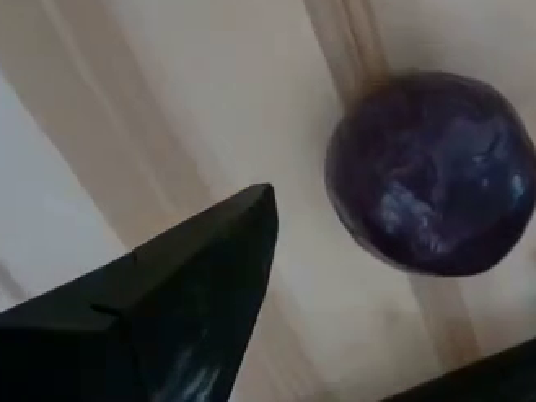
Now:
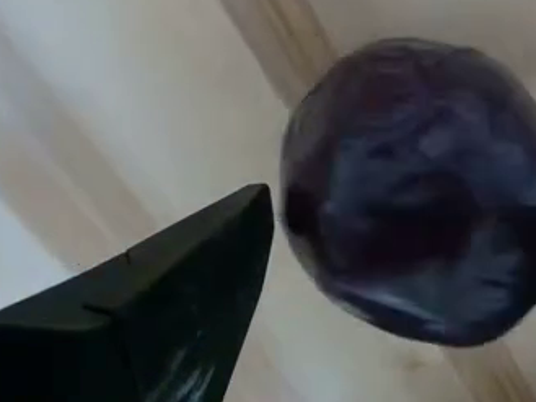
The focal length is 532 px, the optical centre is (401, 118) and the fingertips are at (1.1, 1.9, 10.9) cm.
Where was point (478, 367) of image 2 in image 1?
[439, 319]
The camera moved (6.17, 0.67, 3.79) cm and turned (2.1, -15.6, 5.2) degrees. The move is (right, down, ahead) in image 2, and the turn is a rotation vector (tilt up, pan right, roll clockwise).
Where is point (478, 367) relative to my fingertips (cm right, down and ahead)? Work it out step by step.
In image 1: (439, 319)
Lens distortion: small
With the camera's turn undone = (439, 319) rotated by (-2.1, 15.6, -5.2) degrees = (614, 344)
Disparity in x = 614 − 478 = 136 px
Pixels from centre = 614 − 401 = 213 px
Depth = (focal length × move right − pixels from centre × move ahead) / disparity = (532 × 6.17 − 213 × 3.79) / 136 = (3282.44 − 807.27) / 136 = 2475.17 / 136 = 18.2 cm
Right of the camera = (x − centre x) × depth / focal length = (478 − 401) × 18.2 / 532 = 2.6 cm
Down from the camera = (y − centre y) × depth / focal length = (367 − 118) × 18.2 / 532 = 8.5 cm
Offset = (right, down, depth) − fingertips = (2.6, 8.5, 18.2) − (1.1, 1.9, 10.9) = (1.5, 6.6, 7.3) cm
Would closing now pinch that exact spot? no
